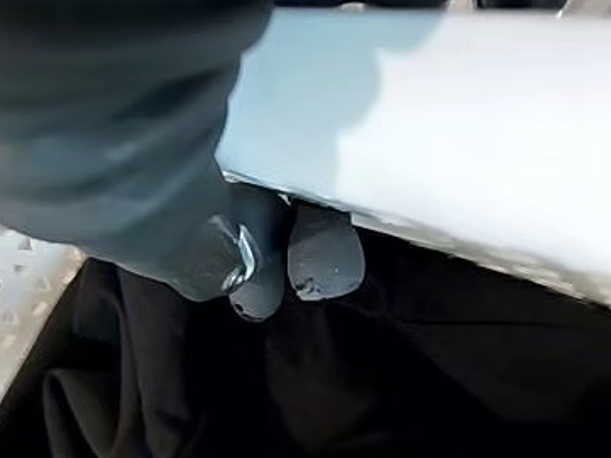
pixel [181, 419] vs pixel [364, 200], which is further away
pixel [181, 419]
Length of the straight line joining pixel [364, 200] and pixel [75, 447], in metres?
0.116
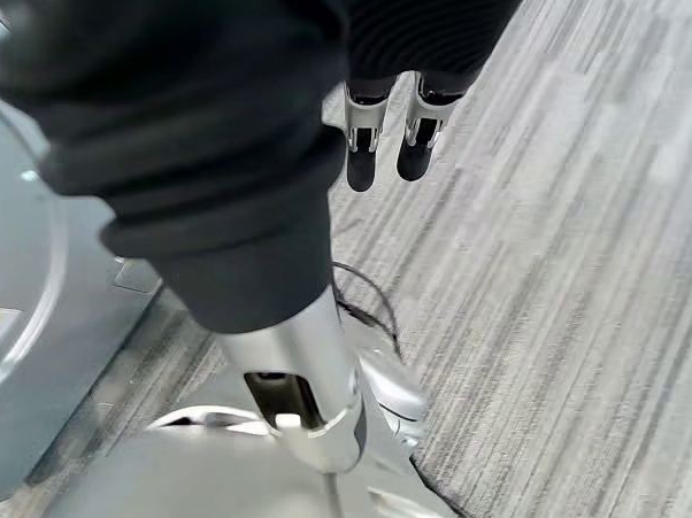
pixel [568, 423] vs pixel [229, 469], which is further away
pixel [568, 423]
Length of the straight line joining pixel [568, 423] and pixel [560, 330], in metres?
0.141
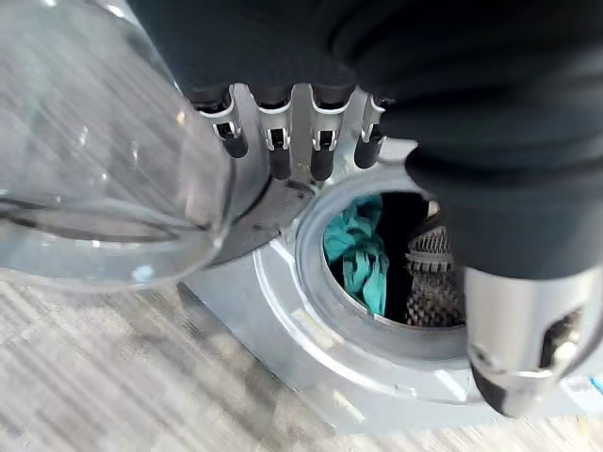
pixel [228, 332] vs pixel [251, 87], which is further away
pixel [228, 332]
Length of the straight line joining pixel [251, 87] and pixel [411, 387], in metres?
0.537
